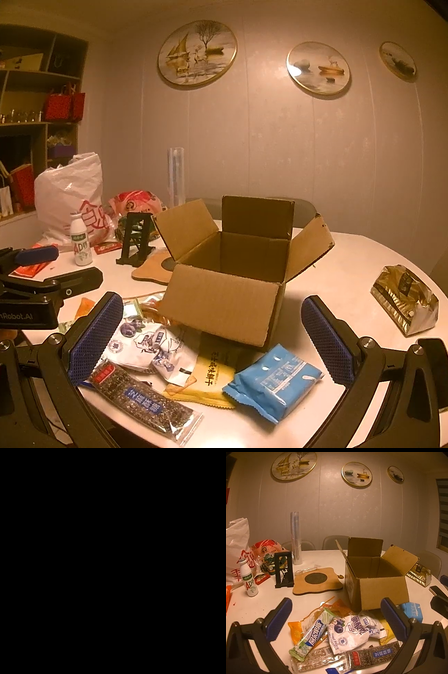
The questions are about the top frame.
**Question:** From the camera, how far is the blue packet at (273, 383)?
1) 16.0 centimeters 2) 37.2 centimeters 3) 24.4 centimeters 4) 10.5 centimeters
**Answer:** 1

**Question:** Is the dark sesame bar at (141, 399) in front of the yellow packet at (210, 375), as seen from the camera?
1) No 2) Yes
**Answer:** 2

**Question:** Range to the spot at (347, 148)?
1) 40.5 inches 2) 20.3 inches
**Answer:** 1

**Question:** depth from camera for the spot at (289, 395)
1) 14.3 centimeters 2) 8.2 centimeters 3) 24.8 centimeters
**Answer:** 1

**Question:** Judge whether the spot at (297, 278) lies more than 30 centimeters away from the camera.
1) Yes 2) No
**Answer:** 1

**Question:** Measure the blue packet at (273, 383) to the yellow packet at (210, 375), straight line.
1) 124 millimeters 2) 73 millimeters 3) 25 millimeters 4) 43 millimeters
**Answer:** 2

